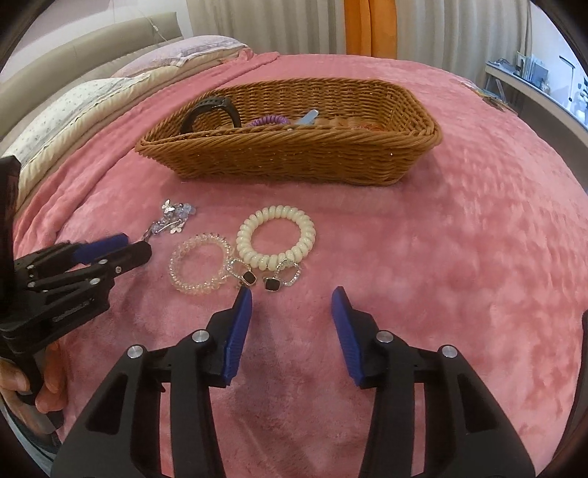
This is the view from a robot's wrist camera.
Query: Which is nearer in depth, the point at (223, 158) or the point at (137, 190)?
Result: The point at (223, 158), I think.
Query: Distance from camera to the point at (268, 318) minus distance to the point at (335, 413): what is it?
Result: I'd say 0.038 m.
Query: Would you say the point at (384, 350) sits under 0.047 m away from the camera?
Result: no
Query: 0.066 m — is the point at (282, 399) closer than that to the camera?
Result: no
